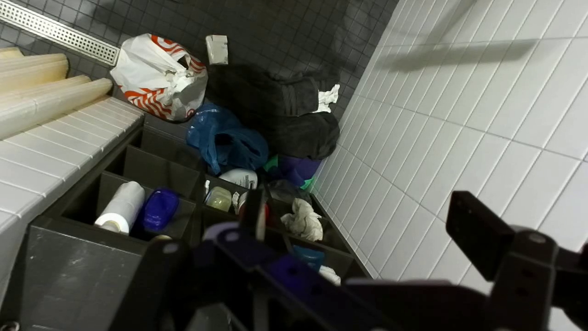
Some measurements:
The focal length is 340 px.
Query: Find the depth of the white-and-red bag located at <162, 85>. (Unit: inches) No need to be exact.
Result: 48 inches.
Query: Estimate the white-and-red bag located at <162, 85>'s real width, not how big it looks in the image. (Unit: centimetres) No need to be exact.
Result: 35 centimetres.
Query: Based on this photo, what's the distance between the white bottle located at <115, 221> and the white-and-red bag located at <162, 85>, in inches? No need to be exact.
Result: 27 inches.
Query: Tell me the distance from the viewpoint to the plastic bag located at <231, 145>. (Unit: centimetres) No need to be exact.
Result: 132 centimetres.
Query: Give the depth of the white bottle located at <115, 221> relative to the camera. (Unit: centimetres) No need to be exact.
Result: 66 centimetres.
